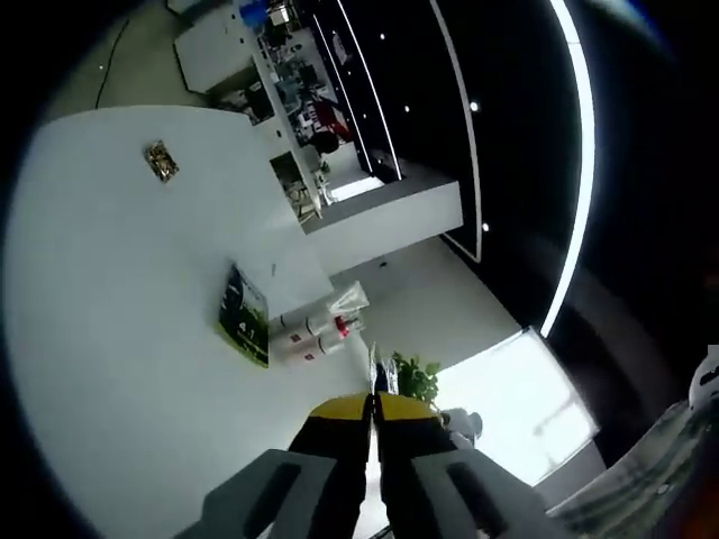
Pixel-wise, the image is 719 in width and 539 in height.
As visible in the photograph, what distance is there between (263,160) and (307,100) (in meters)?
4.593

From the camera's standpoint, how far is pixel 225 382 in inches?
8.84

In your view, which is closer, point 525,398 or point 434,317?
point 525,398

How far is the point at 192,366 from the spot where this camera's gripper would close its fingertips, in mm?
192

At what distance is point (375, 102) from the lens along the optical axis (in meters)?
3.978

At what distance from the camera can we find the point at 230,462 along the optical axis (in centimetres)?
16.1

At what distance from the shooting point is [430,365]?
1.206 meters

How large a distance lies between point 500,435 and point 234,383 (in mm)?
2585

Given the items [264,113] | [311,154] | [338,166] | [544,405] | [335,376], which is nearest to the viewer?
[335,376]

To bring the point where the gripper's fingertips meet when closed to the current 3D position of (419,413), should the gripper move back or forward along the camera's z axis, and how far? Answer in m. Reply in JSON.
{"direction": "back", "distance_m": 0.039}

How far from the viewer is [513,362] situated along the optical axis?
228.9cm

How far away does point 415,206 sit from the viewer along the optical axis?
2.799 m

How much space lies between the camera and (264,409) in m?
0.273

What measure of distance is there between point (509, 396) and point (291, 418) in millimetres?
2570

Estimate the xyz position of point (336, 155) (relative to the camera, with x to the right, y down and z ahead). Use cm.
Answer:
(-87.1, -337.4, 551.7)

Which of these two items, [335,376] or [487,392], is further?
[487,392]

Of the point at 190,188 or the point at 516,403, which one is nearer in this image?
the point at 190,188

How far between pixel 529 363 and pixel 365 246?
98.37 inches

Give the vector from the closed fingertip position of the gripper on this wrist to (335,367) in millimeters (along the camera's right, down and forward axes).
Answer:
(-106, 213, 592)

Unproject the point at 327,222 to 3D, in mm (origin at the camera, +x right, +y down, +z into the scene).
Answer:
(-507, -740, 2756)

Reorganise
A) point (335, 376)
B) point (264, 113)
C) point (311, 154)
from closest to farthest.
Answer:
1. point (335, 376)
2. point (264, 113)
3. point (311, 154)

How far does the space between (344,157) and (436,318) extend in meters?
4.820

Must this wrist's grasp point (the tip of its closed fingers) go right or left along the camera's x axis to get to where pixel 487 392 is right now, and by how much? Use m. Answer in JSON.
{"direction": "right", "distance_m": 1.279}

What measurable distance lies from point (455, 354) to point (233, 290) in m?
2.707

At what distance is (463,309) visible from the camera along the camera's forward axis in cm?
297.4

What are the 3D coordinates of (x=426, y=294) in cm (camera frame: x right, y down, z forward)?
(79.4, 14.2, 327.8)

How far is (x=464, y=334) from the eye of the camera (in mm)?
2735
